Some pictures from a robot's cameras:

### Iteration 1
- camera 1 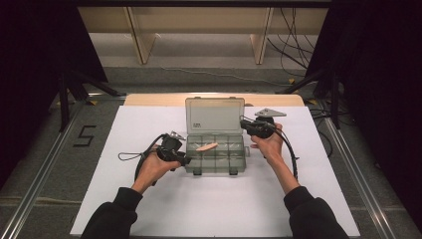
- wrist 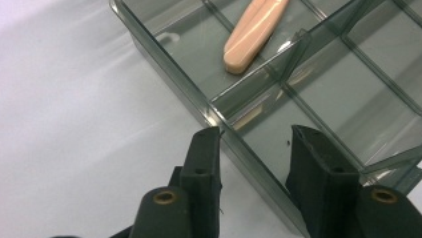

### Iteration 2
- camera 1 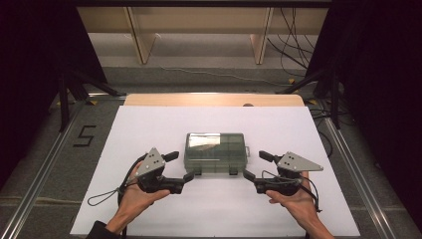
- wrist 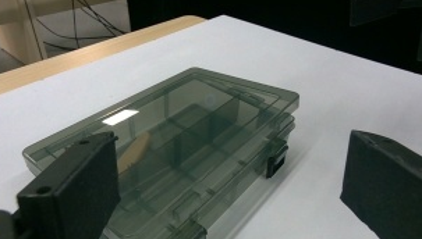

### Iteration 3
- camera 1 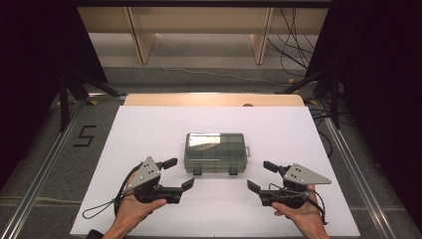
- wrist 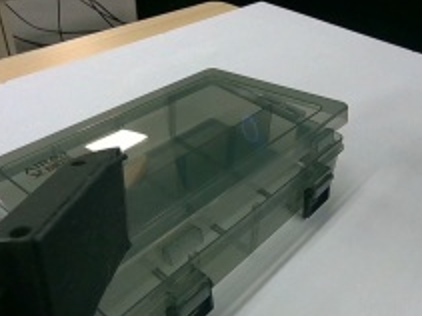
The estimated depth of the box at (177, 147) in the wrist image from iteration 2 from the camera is 265 mm.
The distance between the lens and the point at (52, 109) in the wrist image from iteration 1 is 145 mm.
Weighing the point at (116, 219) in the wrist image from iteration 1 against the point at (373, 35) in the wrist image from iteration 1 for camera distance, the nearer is the point at (116, 219) in the wrist image from iteration 1.
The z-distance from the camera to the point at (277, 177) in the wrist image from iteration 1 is 133 mm.
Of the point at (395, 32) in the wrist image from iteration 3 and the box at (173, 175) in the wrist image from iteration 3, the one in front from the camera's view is the box at (173, 175) in the wrist image from iteration 3.
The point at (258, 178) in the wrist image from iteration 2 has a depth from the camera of 279 mm.
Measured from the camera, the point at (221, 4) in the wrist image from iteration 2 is 1102 mm away.
